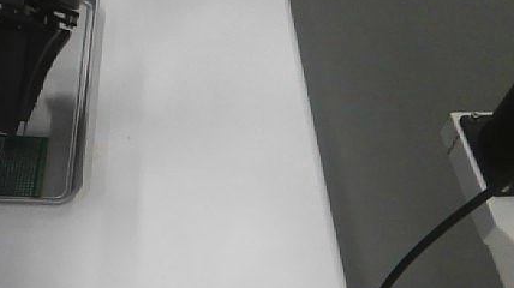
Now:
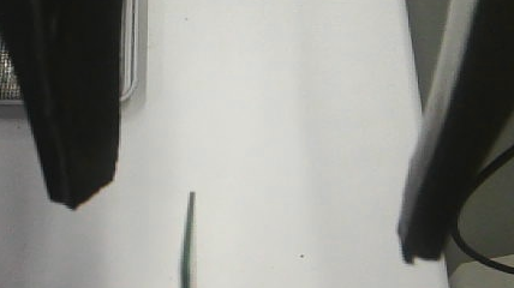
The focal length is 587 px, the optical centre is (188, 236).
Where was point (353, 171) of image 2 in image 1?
[276, 264]
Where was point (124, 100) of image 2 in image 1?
[69, 198]
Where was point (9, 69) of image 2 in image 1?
out of view
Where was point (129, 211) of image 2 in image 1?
out of view
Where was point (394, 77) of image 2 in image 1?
[309, 188]
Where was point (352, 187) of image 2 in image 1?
[276, 279]
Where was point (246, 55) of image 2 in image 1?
[181, 166]
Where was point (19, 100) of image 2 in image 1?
out of view
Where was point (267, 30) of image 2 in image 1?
[199, 147]
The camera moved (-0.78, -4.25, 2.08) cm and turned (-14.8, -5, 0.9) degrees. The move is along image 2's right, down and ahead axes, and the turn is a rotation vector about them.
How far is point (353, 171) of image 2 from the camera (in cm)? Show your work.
In image 1: (276, 264)
Lens distortion: small
Without the rotation = (276, 264) rotated by (14.8, 5, -0.9) degrees = (331, 108)
Shift in y = 108 − 171 = -63 px
Pixels from centre = 108 − 236 = -128 px
Depth = (focal length × move down − pixels from centre × move ahead) ÷ shift = (587 × (-4.25) − (-128) × 2.08) ÷ (-63) = (-2494.75 − (-266.24)) ÷ (-63) = -2228.51 ÷ (-63) = 35.4 cm
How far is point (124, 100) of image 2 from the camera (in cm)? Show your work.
In image 1: (69, 198)
Lens distortion: small
Without the rotation = (69, 198) rotated by (14.8, 5, -0.9) degrees = (115, 43)
Shift in y = 43 − 100 = -57 px
Pixels from centre = 43 − 236 = -193 px
Depth = (focal length × move down − pixels from centre × move ahead) ÷ shift = (587 × (-4.25) − (-193) × 2.08) ÷ (-57) = (-2494.75 − (-401.44)) ÷ (-57) = -2093.31 ÷ (-57) = 36.7 cm
